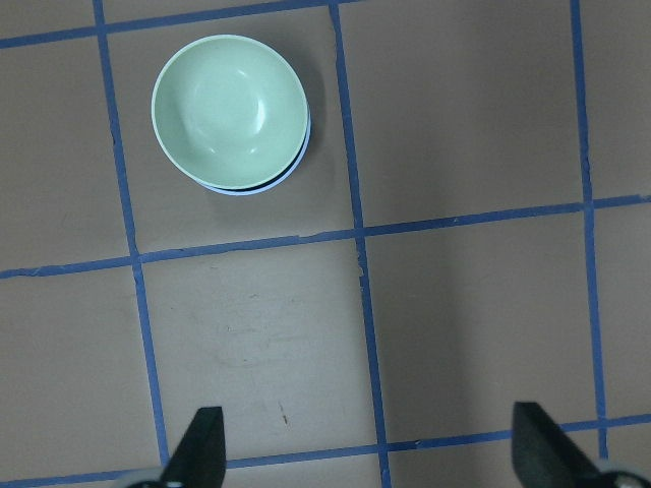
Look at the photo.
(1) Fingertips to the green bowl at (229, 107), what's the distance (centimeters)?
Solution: 38.9
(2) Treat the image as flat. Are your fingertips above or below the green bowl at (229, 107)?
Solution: below
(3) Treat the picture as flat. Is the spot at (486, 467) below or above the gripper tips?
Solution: below
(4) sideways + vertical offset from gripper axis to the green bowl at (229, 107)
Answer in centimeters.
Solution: left by 11.5; up by 16.1
